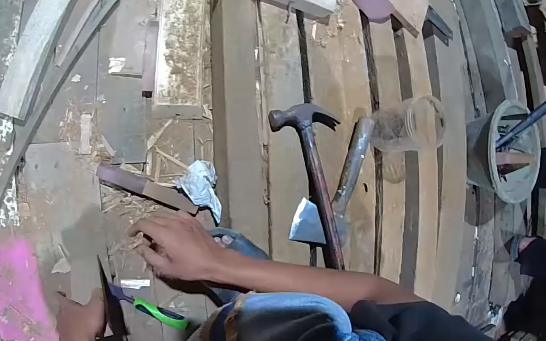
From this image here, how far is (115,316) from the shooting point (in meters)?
0.601

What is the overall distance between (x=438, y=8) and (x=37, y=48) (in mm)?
1087

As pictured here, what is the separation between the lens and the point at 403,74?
0.693 meters

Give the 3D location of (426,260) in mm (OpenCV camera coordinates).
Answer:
(380, 222, 709)

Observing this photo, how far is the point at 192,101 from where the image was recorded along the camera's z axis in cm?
62.2

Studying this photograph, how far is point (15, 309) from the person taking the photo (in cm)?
52.8

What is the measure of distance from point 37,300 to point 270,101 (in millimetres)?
684

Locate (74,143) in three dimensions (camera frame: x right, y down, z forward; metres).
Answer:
(-0.408, -0.052, 0.573)

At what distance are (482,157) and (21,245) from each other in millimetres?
1170

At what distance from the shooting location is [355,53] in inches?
24.95

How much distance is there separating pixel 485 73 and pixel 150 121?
1035mm

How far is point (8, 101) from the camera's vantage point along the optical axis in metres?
0.490

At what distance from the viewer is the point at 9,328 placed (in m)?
0.518

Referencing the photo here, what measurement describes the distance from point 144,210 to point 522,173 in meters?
1.049

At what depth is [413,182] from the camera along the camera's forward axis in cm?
68.8

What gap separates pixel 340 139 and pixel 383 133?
0.090 meters

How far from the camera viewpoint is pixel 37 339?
54.5 centimetres

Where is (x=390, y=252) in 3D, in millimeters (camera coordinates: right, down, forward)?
(261, 181, 662)
